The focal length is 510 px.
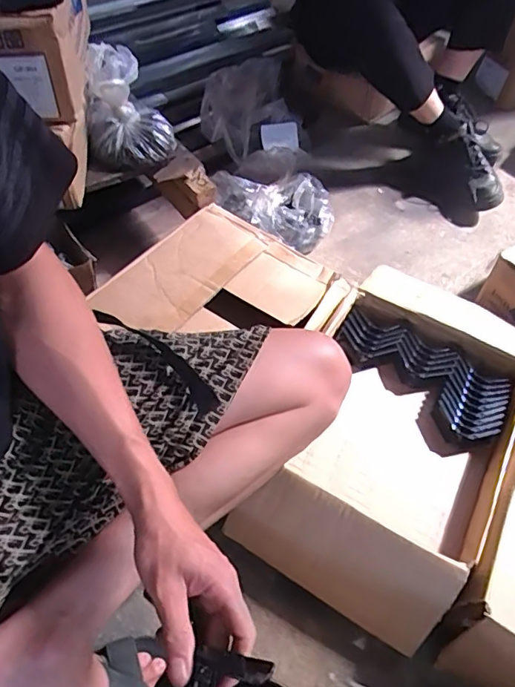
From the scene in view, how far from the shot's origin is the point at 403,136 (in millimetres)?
1218

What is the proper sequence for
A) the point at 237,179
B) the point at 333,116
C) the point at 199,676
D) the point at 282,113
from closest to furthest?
the point at 199,676 < the point at 237,179 < the point at 282,113 < the point at 333,116

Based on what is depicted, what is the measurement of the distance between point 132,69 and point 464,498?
2.561 feet

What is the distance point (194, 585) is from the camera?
390mm

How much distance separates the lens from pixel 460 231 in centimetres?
106.8

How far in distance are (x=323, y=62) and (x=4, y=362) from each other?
1.11 metres

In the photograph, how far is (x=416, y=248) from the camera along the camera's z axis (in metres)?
1.02

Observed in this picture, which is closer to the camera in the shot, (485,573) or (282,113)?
(485,573)

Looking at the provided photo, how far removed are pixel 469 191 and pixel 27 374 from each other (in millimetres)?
978

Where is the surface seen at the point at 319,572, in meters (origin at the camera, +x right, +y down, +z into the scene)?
(0.073, 0.270, 0.596)

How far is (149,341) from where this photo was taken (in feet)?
1.74

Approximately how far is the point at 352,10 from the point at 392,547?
992 millimetres

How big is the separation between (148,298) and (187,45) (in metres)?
0.93

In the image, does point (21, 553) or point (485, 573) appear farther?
point (485, 573)

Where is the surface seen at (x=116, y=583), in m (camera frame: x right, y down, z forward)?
(-0.133, 0.226, 0.476)

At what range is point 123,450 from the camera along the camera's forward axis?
1.379ft

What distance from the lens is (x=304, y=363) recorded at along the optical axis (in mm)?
551

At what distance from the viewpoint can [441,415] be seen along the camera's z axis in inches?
27.81

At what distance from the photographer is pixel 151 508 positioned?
1.336 ft

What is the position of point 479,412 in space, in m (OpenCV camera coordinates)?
(0.312, 0.096, 0.710)

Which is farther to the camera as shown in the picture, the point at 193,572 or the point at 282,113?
the point at 282,113

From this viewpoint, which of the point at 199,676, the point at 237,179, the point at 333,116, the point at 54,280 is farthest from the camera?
the point at 333,116

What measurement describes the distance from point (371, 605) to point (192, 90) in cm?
105.4
